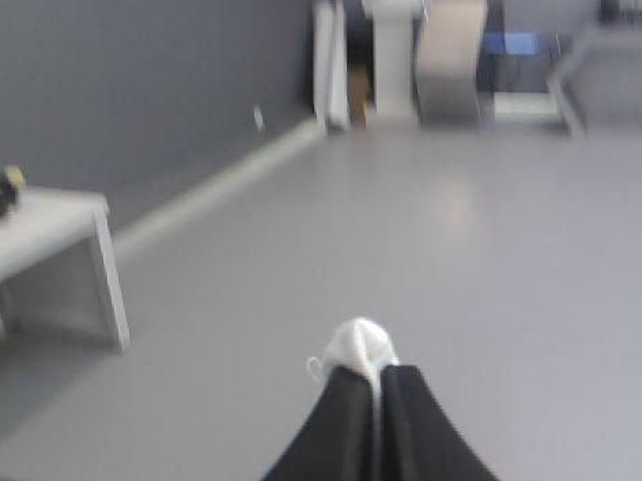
Judging from the image, how far is the spot at pixel <410, 446> from the spot at pixel <329, 455> in centimeters? Format: JSON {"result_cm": 1.1}
How far into the scene is the spot at pixel <291, 480>, counting from the camera in centimeters? Format: JSON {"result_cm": 8.4}
Going by depth from the camera, is the spot at pixel <380, 379> the nearer one relative to the spot at pixel <452, 449>? Format: JSON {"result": false}
